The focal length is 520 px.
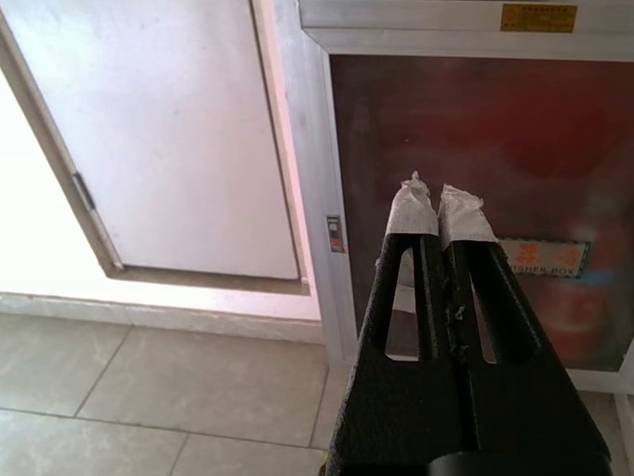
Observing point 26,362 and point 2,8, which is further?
point 26,362

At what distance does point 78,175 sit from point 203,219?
30.5 cm

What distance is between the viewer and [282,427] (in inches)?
50.59

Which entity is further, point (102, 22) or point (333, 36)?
point (102, 22)

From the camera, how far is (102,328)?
5.202 feet

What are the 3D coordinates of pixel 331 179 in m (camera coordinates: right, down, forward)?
(0.027, -0.098, 0.864)

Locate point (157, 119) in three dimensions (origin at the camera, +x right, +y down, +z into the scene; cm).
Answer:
(-33.1, -25.2, 114.2)

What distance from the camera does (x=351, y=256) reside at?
968 millimetres

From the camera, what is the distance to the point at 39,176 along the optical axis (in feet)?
4.247

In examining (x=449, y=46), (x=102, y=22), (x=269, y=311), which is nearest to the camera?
(x=449, y=46)

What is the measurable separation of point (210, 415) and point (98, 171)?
0.643 meters

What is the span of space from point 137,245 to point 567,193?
42.55 inches

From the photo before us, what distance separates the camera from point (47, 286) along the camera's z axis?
1571 millimetres

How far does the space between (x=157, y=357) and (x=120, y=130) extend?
63.6 centimetres

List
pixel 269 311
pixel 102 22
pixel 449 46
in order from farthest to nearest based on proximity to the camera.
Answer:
pixel 269 311, pixel 102 22, pixel 449 46

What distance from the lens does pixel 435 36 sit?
0.667 m

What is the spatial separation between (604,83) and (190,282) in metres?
1.112

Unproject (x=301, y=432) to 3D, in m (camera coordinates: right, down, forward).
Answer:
(-0.033, 0.465, 1.271)

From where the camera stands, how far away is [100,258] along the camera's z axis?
1.451 metres

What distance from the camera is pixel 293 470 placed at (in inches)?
47.27

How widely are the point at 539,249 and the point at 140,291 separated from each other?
108.0 centimetres

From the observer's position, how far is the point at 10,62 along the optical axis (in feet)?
3.717

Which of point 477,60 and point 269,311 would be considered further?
point 269,311
